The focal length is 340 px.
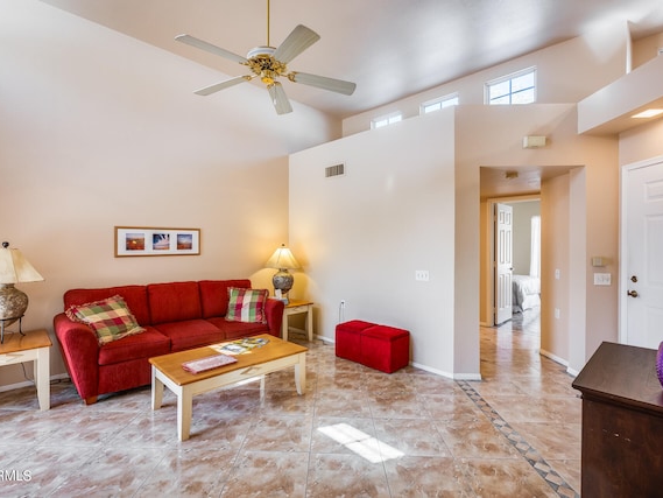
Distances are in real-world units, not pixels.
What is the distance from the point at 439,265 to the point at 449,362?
1.02m

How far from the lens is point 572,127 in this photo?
136 inches

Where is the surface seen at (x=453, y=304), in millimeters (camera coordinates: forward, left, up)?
(3551, -1274, -584)

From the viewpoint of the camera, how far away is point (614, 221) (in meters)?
3.46

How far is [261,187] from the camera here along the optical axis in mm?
5082

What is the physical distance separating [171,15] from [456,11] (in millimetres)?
2895

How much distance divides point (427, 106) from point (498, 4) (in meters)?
2.16

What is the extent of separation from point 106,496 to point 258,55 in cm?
279

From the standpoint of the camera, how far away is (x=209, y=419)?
8.80 feet

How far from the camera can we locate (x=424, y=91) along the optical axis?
5.39 m

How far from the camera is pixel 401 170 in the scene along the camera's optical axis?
397 cm

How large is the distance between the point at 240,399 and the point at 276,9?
3.77m

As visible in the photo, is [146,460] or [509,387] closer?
[146,460]

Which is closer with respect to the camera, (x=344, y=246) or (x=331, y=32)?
(x=331, y=32)

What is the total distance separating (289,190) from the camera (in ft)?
17.8

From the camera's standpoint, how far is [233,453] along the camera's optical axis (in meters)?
2.25

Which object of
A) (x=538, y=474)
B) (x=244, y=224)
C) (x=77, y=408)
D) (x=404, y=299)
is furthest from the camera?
(x=244, y=224)

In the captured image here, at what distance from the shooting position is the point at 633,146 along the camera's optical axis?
3.29 metres

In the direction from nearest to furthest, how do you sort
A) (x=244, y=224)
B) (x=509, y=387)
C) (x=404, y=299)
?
(x=509, y=387)
(x=404, y=299)
(x=244, y=224)

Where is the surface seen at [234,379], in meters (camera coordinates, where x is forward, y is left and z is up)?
(2.62, 0.76, -1.02)

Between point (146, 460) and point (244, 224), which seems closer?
point (146, 460)

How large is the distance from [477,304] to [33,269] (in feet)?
13.8

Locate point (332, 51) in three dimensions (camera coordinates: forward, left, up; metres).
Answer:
(4.17, -0.01, 2.44)
